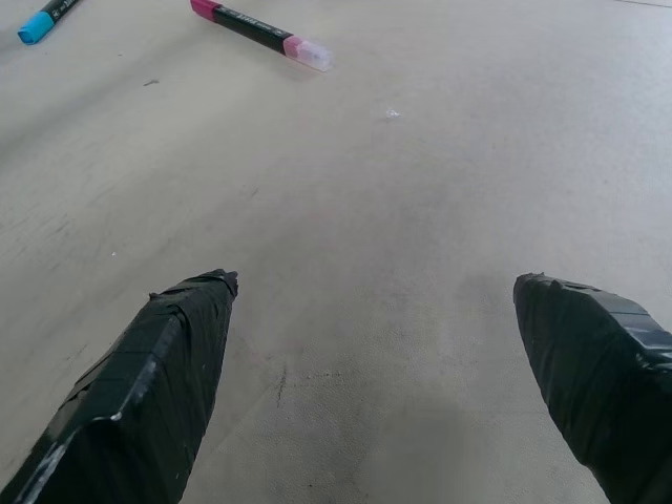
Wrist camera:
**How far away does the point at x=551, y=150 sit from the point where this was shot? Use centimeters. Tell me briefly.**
Looks like 16.5cm.

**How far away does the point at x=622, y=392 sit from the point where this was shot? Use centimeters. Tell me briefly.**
Looks like 6.3cm.

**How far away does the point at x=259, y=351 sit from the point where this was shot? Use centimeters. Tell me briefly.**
Looks like 12.1cm.

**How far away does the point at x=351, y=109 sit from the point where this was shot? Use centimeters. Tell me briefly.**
Looks like 19.2cm.

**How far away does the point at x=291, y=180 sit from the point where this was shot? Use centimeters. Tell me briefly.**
Looks like 16.6cm.

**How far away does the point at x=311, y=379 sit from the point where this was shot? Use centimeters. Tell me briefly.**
Looks like 11.4cm.

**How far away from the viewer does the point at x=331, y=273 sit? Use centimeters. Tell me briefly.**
Around 13.6cm.

